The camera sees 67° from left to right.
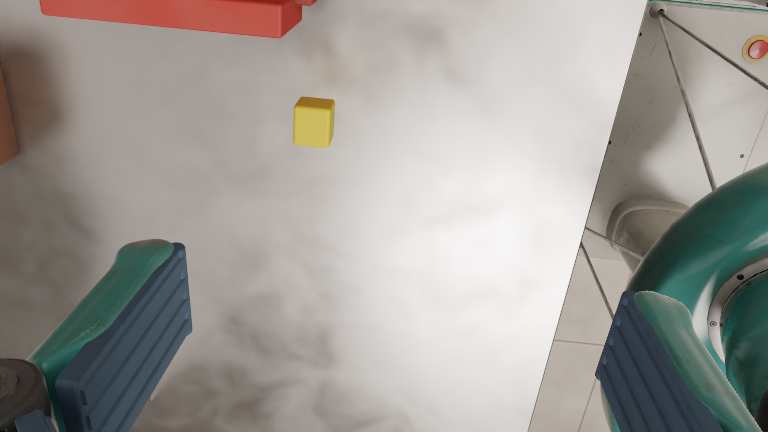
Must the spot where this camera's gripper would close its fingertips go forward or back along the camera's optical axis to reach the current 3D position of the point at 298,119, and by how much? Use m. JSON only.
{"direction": "forward", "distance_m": 0.208}

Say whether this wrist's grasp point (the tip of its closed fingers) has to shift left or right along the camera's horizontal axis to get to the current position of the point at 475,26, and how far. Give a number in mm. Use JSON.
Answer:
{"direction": "right", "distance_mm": 58}

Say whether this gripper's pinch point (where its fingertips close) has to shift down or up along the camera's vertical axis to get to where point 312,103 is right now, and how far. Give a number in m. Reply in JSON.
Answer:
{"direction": "up", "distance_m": 0.088}

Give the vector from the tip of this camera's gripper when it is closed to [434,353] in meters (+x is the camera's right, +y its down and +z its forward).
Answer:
(0.042, 0.102, 0.387)

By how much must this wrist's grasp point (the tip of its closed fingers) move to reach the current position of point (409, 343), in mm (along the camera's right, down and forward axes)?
(20, 92, 383)

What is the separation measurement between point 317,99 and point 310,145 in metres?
0.03

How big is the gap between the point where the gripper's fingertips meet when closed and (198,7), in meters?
0.24

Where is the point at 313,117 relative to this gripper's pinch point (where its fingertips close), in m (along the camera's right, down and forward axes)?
(-0.045, -0.079, 0.207)

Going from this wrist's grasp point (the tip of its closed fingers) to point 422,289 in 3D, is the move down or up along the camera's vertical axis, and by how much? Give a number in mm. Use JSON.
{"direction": "down", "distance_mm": 41}

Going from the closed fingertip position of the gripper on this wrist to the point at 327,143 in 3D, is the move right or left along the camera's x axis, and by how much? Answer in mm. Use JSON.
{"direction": "left", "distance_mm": 37}

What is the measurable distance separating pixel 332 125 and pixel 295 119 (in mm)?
24

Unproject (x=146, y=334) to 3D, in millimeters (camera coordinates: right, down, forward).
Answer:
(-46, 23, 113)

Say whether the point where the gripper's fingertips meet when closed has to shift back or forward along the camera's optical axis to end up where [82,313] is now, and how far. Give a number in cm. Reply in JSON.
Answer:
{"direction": "back", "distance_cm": 3.0}

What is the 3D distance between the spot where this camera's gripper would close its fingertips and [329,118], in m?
0.23

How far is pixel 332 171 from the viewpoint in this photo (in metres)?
0.45

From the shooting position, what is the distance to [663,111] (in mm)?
1093

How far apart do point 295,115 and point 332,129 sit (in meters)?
0.03

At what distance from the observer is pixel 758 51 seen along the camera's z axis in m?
1.02

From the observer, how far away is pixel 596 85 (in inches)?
15.93

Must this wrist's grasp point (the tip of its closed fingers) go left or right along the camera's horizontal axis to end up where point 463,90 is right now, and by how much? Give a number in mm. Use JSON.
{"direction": "right", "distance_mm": 53}
